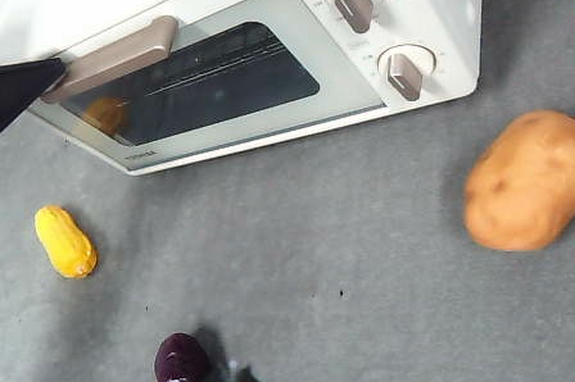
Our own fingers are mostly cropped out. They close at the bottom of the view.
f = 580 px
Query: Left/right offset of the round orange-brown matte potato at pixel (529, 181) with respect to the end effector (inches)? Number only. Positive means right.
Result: 6.7
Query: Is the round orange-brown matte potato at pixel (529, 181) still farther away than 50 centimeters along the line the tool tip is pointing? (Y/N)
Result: N
